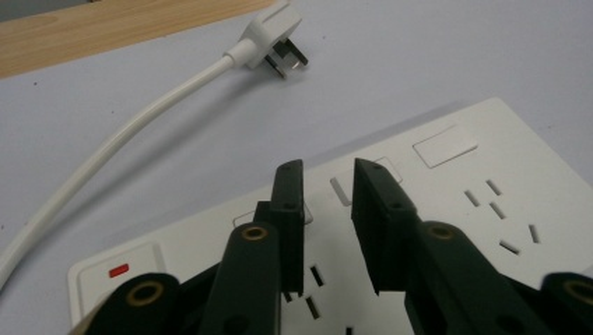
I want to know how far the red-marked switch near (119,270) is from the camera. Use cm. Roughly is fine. 11 centimeters.
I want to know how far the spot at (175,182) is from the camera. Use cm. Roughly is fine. 16 centimeters.
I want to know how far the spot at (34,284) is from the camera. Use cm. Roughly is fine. 13 centimeters.
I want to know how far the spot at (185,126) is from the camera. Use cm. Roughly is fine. 18 centimeters.
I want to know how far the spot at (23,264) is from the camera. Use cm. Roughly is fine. 14 centimeters.
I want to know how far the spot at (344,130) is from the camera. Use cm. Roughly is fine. 18 centimeters.
